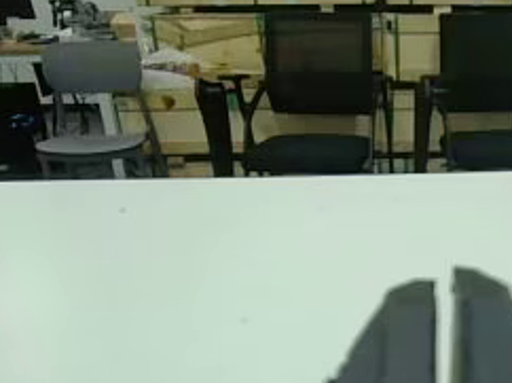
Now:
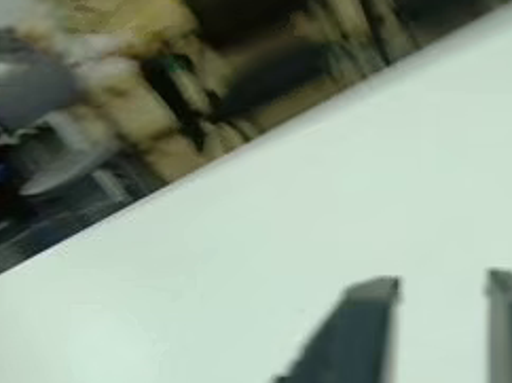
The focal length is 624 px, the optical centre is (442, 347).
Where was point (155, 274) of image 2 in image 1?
[119, 245]
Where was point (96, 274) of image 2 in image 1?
[60, 224]
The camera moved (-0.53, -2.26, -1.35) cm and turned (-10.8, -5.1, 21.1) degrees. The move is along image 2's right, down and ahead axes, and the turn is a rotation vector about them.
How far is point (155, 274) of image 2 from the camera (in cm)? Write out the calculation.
Same point in image 1: (119, 245)
Lens distortion: small
Without the rotation = (119, 245) rotated by (10.8, 5.1, -21.1) degrees = (141, 244)
Shift in y = 244 - 274 = -30 px
Pixels from centre = 244 - 347 = -103 px
Depth = (focal length · move down - pixels from centre · move ahead) / shift = (624 · (-2.26) - (-103) · (-1.35)) / (-30) = (-1410.24 - 139.05) / (-30) = -1549.29 / (-30) = 51.6 cm
